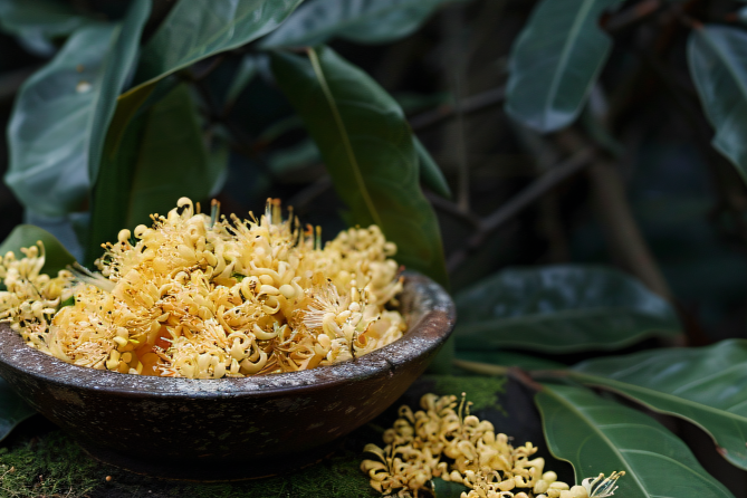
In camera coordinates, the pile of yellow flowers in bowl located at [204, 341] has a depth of 26.8cm.
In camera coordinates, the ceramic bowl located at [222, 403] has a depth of 24.4cm.
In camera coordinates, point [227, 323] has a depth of 27.2cm.
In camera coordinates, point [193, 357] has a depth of 26.1cm.
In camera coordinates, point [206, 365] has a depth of 25.7cm.
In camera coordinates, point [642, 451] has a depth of 30.6cm.
